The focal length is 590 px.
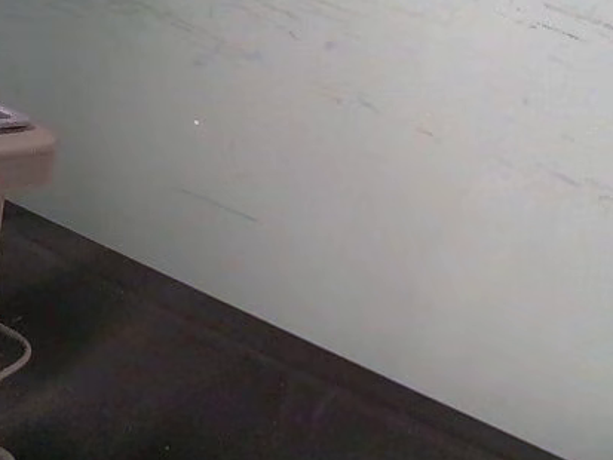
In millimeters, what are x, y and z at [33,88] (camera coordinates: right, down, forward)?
(-370, -192, 795)

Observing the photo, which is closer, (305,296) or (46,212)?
(305,296)

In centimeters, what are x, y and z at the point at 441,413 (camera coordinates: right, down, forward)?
(9.3, 12.7, 39.7)

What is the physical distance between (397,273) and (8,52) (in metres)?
0.594

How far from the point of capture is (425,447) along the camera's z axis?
0.360m

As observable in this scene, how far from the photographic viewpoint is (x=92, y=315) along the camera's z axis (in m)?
0.378

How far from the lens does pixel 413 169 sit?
68.3 centimetres

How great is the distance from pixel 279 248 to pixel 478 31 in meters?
0.338

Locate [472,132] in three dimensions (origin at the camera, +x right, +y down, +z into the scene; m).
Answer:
(0.180, -0.105, 0.653)

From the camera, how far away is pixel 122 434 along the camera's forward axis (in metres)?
0.299

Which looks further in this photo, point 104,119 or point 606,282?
point 104,119

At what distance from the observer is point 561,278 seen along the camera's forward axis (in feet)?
2.188

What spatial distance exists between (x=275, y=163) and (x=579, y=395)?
1.522 ft

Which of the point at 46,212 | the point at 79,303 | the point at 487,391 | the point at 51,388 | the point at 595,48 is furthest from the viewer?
the point at 46,212

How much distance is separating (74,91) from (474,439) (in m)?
0.661

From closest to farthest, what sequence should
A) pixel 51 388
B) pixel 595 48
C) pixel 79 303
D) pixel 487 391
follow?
pixel 51 388
pixel 79 303
pixel 595 48
pixel 487 391

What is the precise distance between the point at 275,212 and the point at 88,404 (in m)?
0.458

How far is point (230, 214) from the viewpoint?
0.764m

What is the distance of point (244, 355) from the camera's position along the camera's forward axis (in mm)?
389

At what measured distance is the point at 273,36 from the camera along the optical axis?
0.687m

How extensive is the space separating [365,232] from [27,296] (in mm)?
432

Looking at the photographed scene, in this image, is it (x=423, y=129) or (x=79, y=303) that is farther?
(x=423, y=129)

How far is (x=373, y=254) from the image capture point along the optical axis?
0.725 meters
